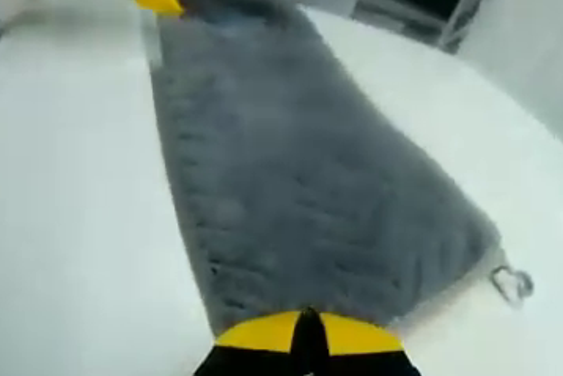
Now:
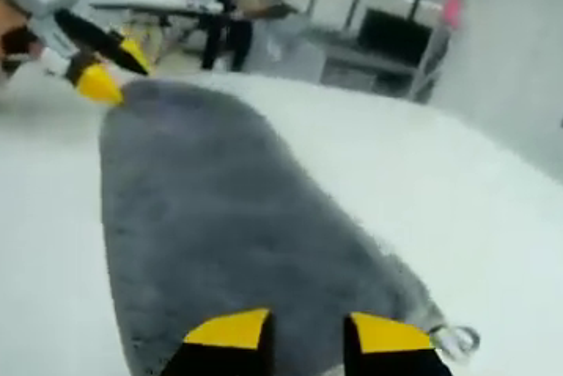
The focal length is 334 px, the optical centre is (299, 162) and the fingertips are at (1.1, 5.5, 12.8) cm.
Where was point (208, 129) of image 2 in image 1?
[274, 43]
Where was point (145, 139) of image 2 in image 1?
[214, 43]
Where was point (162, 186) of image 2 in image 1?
[233, 94]
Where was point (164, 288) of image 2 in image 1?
[243, 203]
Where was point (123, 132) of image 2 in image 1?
[190, 35]
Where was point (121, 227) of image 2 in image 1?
[189, 132]
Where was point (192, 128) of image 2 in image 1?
[259, 39]
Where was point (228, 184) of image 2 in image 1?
[298, 101]
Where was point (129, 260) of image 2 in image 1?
[201, 169]
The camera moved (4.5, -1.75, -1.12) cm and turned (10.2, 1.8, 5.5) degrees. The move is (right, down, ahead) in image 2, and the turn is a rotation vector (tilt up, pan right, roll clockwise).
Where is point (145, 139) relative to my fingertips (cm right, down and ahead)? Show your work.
Same point in image 1: (214, 43)
Lens distortion: too large to triangulate
Depth by eye ≈ 27.7 cm
Right of the camera ≈ -13.8 cm
Down from the camera ≈ -2.1 cm
Offset = (right, down, depth) - fingertips = (-13.8, -2.1, 27.7) - (1.1, 5.5, 12.8) = (-14.9, -7.6, 14.9) cm
Between the fingers? no
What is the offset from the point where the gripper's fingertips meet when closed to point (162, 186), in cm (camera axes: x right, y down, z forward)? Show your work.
Same point in image 1: (233, 94)
Lens distortion: too large to triangulate
Depth by eye ≈ 23.2 cm
Right of the camera ≈ -10.1 cm
Down from the camera ≈ 1.8 cm
Offset = (right, down, depth) - fingertips = (-10.1, 1.8, 23.2) - (1.1, 5.5, 12.8) = (-11.2, -3.7, 10.4) cm
Between the fingers? no
